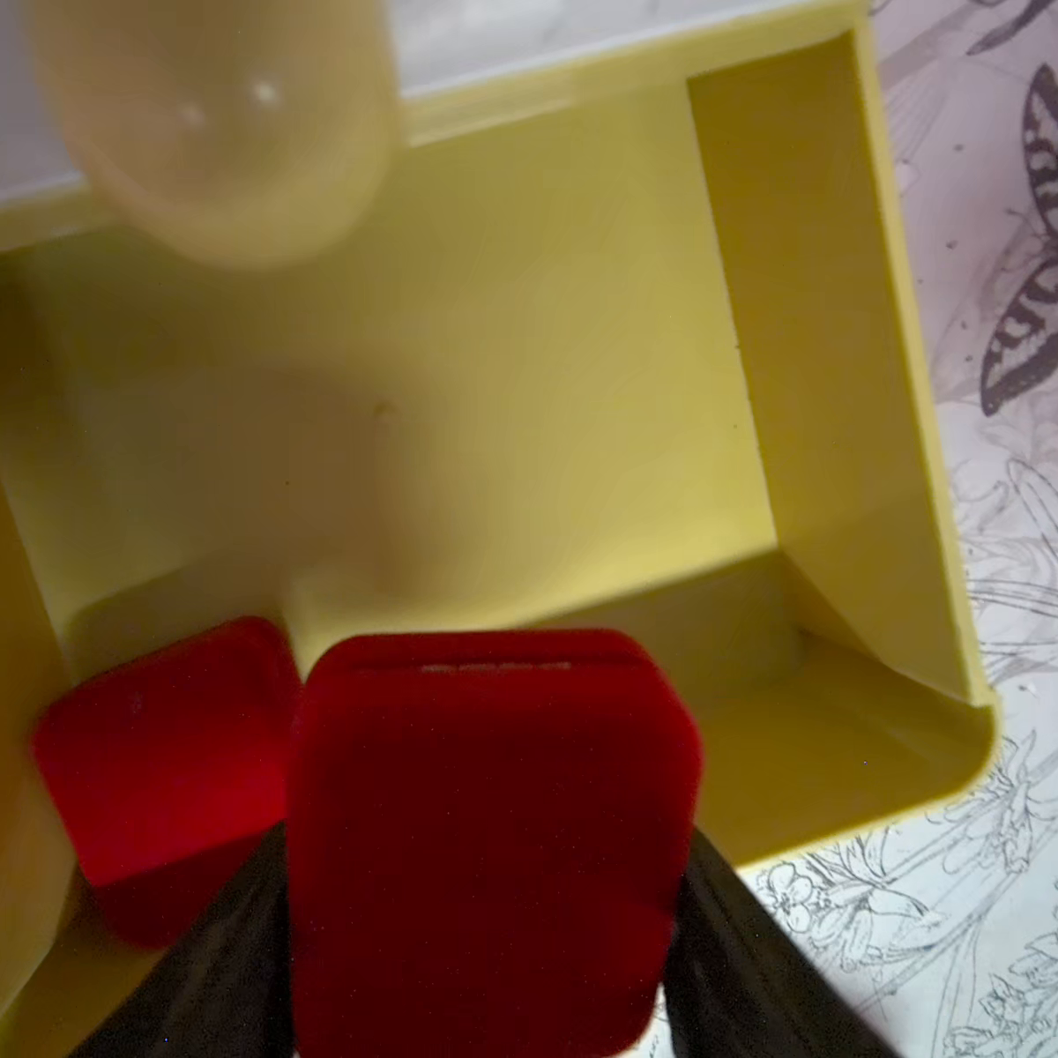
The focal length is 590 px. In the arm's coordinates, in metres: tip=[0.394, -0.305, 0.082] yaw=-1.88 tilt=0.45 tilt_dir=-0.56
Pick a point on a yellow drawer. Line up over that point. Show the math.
Yellow drawer: at (577, 406)
Going straight down, the gripper lands at: (461, 712)
Gap right in the image ≈ 0.031 m
Gap up in the image ≈ 0.076 m
Image right, in the arm's axes = (cos(yaw), sin(yaw)) = (cos(-1.88), sin(-1.88)) = (-0.304, -0.953)
Image up, in the arm's axes = (-sin(yaw), cos(yaw)) = (0.953, -0.304)
Move = gap right × image right + gap up × image up = 0.031 × (-0.304, -0.953) + 0.076 × (0.953, -0.304) = (0.063, -0.053) m
New position = tip + move = (0.394, -0.305) + (0.063, -0.053) = (0.457, -0.358) m
Length of the move = √(0.063² + (-0.053)²) = 0.082 m
Lined up already (within 0.02 m)? 0.082 ≥ 0.02, so no
